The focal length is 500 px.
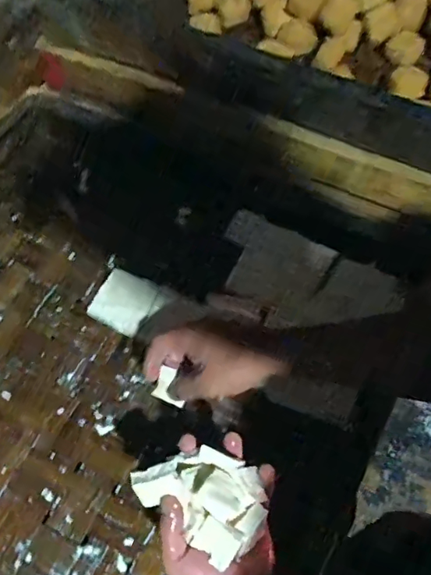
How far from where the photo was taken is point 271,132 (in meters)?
0.66

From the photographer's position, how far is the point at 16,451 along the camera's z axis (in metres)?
0.51

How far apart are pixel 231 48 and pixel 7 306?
15.48 inches

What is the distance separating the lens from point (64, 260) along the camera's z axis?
0.66m

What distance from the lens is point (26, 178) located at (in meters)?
0.70

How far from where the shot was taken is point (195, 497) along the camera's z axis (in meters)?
0.40

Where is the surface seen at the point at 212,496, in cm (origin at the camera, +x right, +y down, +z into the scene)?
(-0.4, 17.6, 39.1)

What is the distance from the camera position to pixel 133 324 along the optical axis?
23.66 inches

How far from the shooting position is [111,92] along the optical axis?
2.308 feet

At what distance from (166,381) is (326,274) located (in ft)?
0.89

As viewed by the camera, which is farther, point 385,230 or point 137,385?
point 385,230

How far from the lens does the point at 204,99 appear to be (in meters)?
0.66

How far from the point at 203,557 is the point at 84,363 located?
0.28 meters

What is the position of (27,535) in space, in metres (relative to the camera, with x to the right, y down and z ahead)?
(-0.199, 0.262, 0.469)

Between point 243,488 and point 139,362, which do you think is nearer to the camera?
point 243,488

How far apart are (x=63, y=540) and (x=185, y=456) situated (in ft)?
0.56

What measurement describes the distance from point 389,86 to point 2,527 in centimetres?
66.7

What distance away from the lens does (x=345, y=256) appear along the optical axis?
26.48 inches

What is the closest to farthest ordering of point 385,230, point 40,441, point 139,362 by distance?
point 40,441 < point 139,362 < point 385,230

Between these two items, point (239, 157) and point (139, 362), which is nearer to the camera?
point (139, 362)

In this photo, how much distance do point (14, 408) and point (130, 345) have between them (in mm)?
155

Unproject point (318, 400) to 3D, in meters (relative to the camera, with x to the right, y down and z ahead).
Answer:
(0.114, 0.137, 0.577)

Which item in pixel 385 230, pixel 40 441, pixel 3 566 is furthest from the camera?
pixel 385 230
